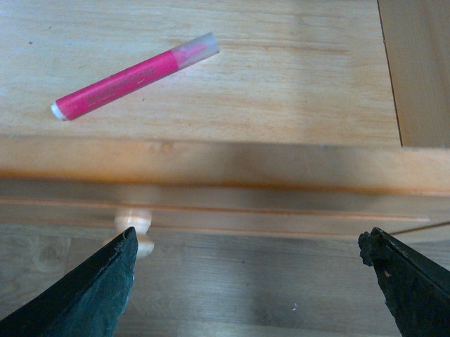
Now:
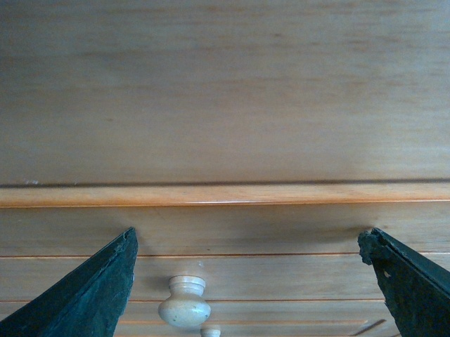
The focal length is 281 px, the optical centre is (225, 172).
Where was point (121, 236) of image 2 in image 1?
on the gripper
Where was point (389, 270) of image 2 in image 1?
on the gripper
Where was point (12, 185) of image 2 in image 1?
out of view
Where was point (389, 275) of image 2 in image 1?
on the gripper
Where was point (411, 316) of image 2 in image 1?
on the gripper
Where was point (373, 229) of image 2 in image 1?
on the gripper
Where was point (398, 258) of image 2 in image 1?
on the gripper
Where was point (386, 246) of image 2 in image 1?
on the gripper
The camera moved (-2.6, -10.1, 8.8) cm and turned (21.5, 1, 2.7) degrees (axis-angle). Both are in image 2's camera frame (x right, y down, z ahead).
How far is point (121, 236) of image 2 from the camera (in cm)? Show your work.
Match in image 1: it moves with the camera, so can't triangulate
Depth ≈ 8.7 cm
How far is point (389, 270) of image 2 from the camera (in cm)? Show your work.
Match in image 1: it moves with the camera, so can't triangulate
Depth ≈ 8.7 cm
